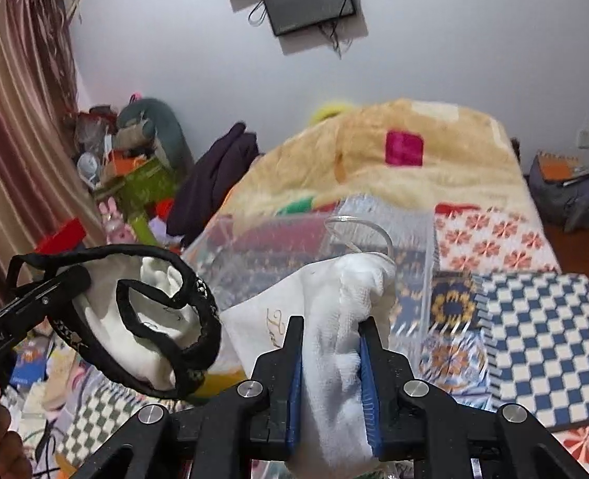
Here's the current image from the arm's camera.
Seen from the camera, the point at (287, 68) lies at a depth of 143.2 centimetres.
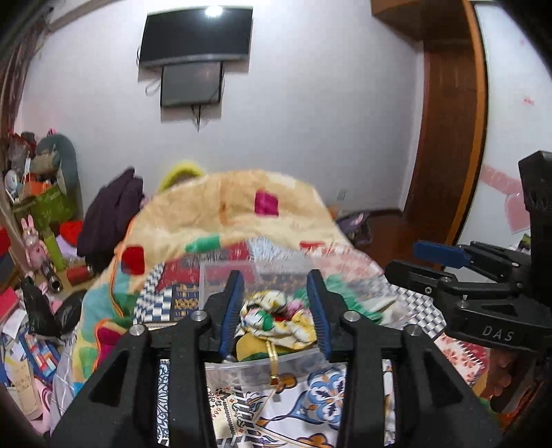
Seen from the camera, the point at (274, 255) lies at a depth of 48.0 centimetres.
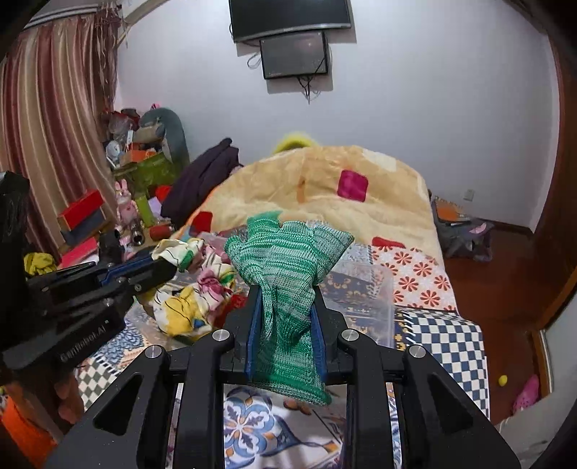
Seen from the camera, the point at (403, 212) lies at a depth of 55.8 centimetres.
